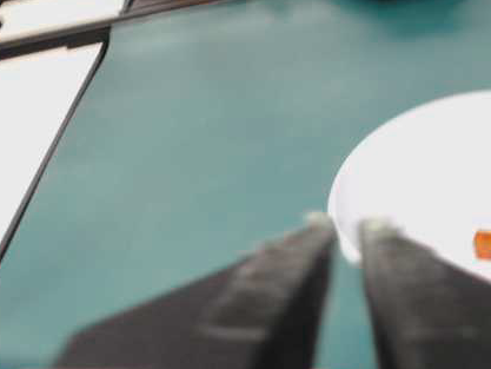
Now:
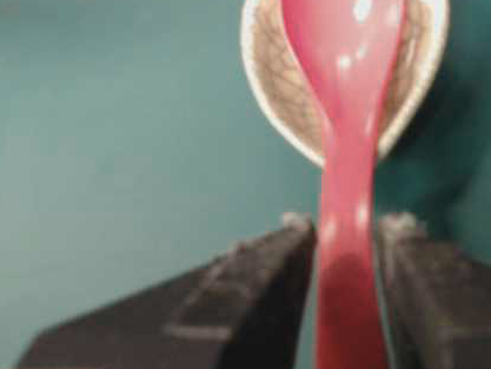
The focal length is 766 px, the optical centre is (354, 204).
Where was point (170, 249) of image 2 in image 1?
out of view
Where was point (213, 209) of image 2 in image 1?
out of view
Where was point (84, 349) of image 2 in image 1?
on the gripper
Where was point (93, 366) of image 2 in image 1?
on the gripper
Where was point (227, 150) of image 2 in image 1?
out of view
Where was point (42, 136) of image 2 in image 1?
out of view
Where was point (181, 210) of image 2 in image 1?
out of view
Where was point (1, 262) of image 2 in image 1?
out of view
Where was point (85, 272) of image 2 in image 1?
out of view
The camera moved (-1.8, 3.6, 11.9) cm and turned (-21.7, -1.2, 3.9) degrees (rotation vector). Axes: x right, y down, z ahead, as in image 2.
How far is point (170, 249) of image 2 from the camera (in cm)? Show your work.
Same point in image 1: out of view, so can't triangulate
Depth ≈ 23.4 cm
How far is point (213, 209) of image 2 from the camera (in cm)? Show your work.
Same point in image 1: out of view, so can't triangulate
Depth ≈ 23.7 cm
